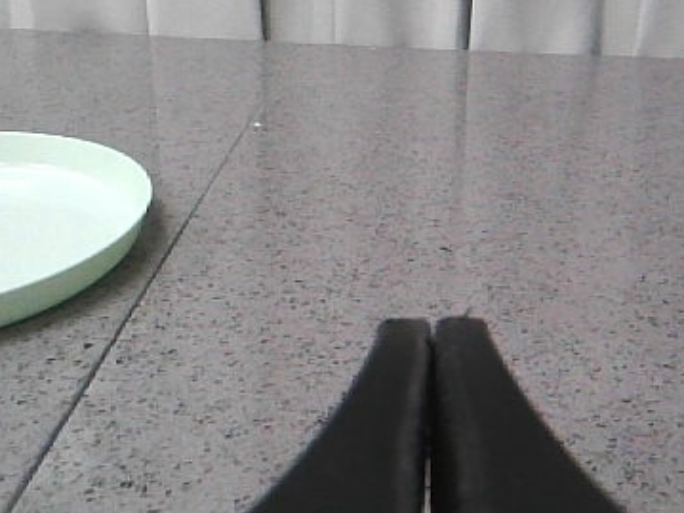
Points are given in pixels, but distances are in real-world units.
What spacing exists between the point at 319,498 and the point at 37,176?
45.2 cm

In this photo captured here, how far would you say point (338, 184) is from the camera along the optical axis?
0.503 metres

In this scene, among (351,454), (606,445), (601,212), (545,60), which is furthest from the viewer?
(545,60)

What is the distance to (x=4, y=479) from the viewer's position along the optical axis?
0.983 feet

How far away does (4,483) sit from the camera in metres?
0.298

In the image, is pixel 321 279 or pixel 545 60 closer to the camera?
pixel 321 279

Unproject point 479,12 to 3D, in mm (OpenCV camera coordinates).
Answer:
(113, -202, 755)

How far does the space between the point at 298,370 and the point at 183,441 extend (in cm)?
5.0

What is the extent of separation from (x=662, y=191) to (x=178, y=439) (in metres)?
0.296

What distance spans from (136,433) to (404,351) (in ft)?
0.748

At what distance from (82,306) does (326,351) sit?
10.4 centimetres

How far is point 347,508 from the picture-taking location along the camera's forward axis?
77 mm

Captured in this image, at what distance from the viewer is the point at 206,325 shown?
0.375 m

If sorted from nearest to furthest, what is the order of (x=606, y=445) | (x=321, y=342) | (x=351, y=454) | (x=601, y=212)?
(x=351, y=454) < (x=606, y=445) < (x=321, y=342) < (x=601, y=212)

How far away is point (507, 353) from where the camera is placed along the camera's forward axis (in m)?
0.350

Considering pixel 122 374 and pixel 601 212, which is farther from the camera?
pixel 601 212

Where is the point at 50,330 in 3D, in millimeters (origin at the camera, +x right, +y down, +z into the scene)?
(-109, 27, 375)

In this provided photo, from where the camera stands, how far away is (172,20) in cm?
77.4

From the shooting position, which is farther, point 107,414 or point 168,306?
point 168,306

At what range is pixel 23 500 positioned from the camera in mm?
291

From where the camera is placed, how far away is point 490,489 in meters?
0.079

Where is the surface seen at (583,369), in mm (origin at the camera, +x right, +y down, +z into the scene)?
(87, 41, 340)

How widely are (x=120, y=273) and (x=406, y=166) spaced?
0.586 feet
